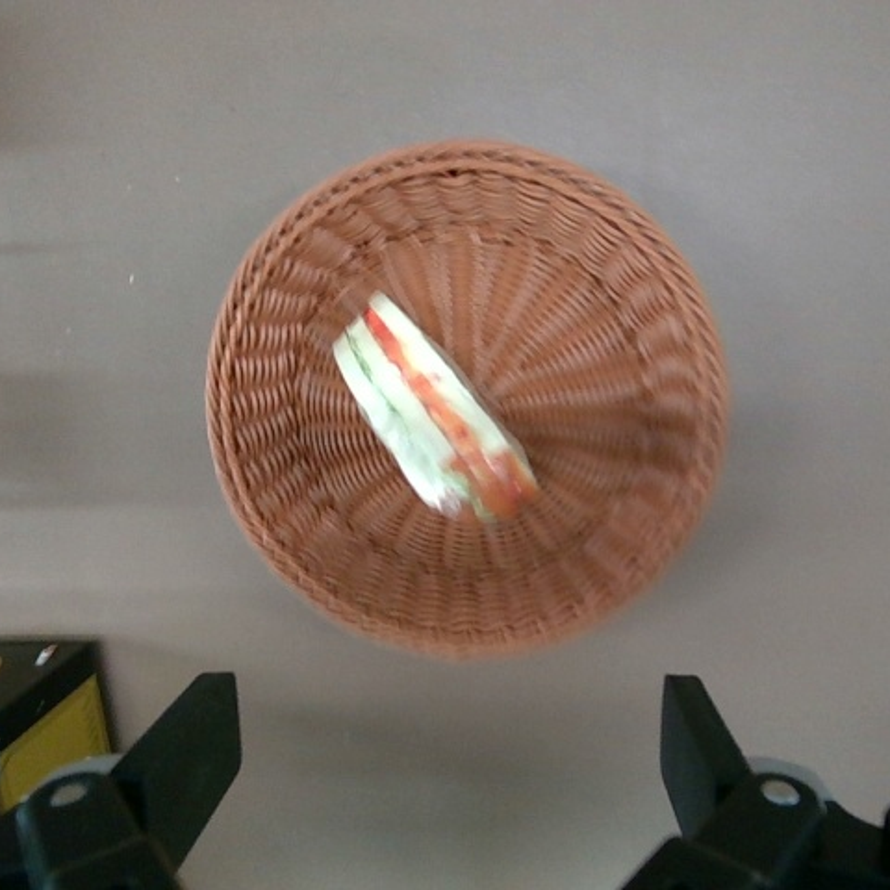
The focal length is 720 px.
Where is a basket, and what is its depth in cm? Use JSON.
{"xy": [560, 297], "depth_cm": 42.9}
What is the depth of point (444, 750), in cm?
51.2
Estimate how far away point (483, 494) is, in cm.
34.6
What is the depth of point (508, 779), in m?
0.52
